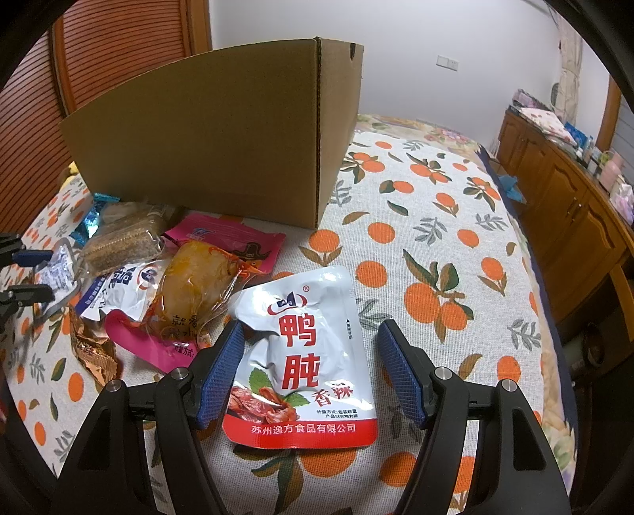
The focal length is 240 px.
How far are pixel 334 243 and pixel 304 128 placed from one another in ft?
0.255

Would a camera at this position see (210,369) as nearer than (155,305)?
Yes

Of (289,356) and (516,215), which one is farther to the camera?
(516,215)

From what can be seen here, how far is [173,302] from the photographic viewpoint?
0.098 metres

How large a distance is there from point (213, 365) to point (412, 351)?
7.6 cm

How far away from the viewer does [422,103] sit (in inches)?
58.95

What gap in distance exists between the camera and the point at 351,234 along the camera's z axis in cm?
16.7

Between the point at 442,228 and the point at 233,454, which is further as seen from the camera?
the point at 442,228

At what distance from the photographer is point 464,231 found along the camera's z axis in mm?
169

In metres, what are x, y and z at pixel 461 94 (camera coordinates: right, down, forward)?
(1.186, -1.323, 1.296)

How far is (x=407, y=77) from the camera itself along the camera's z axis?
53.63 inches

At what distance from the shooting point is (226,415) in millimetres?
82

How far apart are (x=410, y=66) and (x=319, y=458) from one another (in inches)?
82.99

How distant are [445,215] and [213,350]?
195mm

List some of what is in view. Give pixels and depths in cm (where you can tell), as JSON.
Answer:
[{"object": "pink pouch", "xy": [234, 242], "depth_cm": 16.0}, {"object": "yellow vacuum pack", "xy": [194, 285], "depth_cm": 10.5}, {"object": "wooden cabinet", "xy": [563, 198]}]

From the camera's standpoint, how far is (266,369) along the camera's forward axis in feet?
0.337

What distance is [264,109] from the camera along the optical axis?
0.343 feet

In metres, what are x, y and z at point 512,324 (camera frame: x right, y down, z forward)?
(0.134, 0.041, 0.116)
